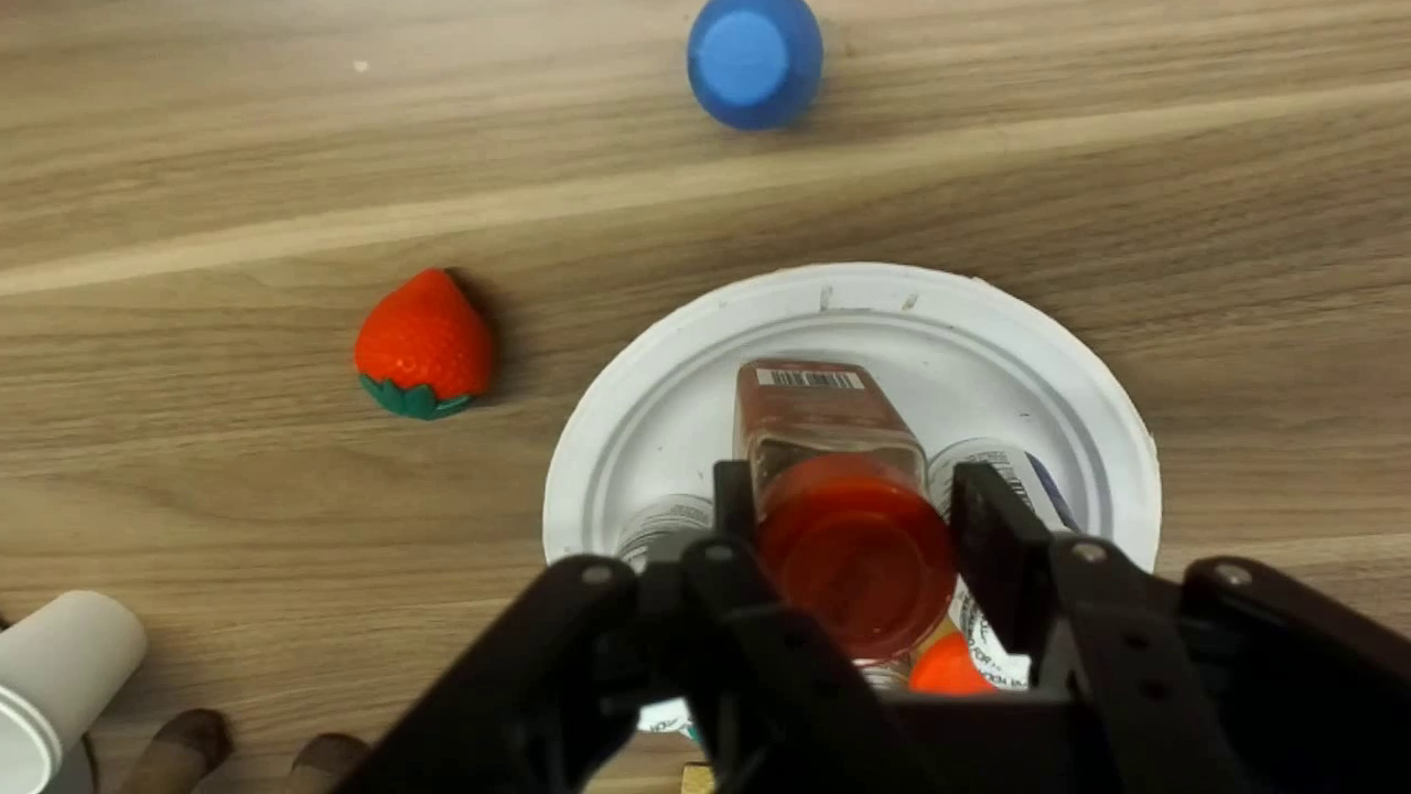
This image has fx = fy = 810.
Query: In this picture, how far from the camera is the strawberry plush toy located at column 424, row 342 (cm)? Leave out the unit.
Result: 25.2
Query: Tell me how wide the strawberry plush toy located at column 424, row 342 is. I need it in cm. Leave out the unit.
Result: 4.4
